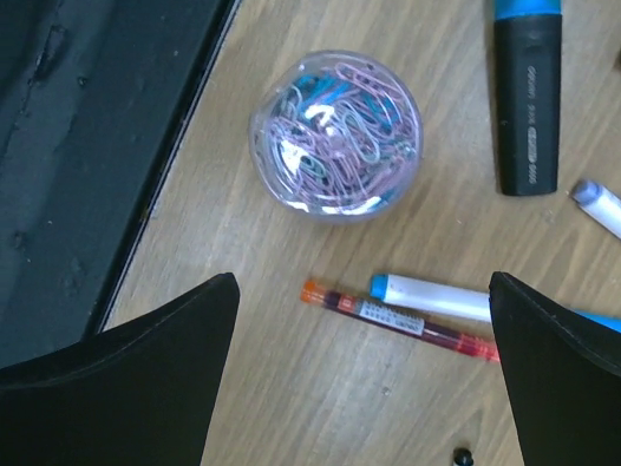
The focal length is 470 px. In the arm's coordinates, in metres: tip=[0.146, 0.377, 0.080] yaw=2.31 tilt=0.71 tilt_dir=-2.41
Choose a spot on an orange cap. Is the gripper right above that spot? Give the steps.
Orange cap: at (313, 291)
Going straight down, the gripper lands at: (366, 242)
Gap right in the picture ≈ -0.025 m
Gap up in the picture ≈ -0.022 m
Picture right, in the arm's axes = (cos(yaw), sin(yaw)) = (cos(2.31), sin(2.31)) = (-0.674, 0.739)
Picture up, in the arm's axes = (-sin(yaw), cos(yaw)) = (-0.739, -0.674)
Move = gap right × picture right + gap up × picture up = -0.025 × (-0.674, 0.739) + (-0.022) × (-0.739, -0.674) = (0.033, -0.004) m
Target = tip + move = (0.146, 0.377) + (0.033, -0.004) = (0.179, 0.373) m
Length of the move = √(0.033² + (-0.004)²) = 0.033 m
Lined up (within 0.02 m)? 0.033 ≥ 0.02, so no
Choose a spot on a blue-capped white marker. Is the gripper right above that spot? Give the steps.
Blue-capped white marker: at (435, 295)
Going straight down, the gripper lands at: (366, 242)
Gap right in the picture ≈ 0.031 m
Gap up in the picture ≈ -0.023 m
Picture right, in the arm's axes = (cos(yaw), sin(yaw)) = (cos(2.31), sin(2.31)) = (-0.674, 0.739)
Picture up, in the arm's axes = (-sin(yaw), cos(yaw)) = (-0.739, -0.674)
Move = gap right × picture right + gap up × picture up = 0.031 × (-0.674, 0.739) + (-0.023) × (-0.739, -0.674) = (-0.004, 0.038) m
Target = tip + move = (0.146, 0.377) + (-0.004, 0.038) = (0.142, 0.415) m
Length of the move = √((-0.004)² + 0.038²) = 0.038 m
Lined up (within 0.02 m)? 0.038 ≥ 0.02, so no
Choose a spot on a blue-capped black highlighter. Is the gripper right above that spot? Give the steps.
Blue-capped black highlighter: at (525, 66)
Going straight down, the gripper lands at: (366, 242)
Gap right in the picture ≈ 0.066 m
Gap up in the picture ≈ 0.075 m
Picture right, in the arm's axes = (cos(yaw), sin(yaw)) = (cos(2.31), sin(2.31)) = (-0.674, 0.739)
Picture up, in the arm's axes = (-sin(yaw), cos(yaw)) = (-0.739, -0.674)
Move = gap right × picture right + gap up × picture up = 0.066 × (-0.674, 0.739) + 0.075 × (-0.739, -0.674) = (-0.100, -0.002) m
Target = tip + move = (0.146, 0.377) + (-0.100, -0.002) = (0.046, 0.375) m
Length of the move = √((-0.100)² + (-0.002)²) = 0.100 m
Lined up (within 0.02 m)? 0.100 ≥ 0.02, so no
